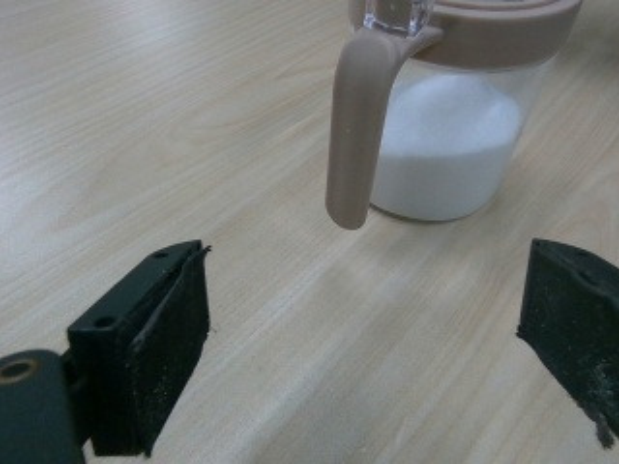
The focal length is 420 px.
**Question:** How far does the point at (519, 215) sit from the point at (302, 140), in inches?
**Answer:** 4.6 inches.

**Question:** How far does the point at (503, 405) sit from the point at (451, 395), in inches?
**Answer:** 0.7 inches.

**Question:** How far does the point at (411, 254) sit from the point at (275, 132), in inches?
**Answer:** 4.2 inches.

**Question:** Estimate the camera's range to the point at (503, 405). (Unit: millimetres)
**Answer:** 138 millimetres.

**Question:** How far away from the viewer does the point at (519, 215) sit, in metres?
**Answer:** 0.192 metres.

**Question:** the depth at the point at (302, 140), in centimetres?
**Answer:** 23.1 centimetres.

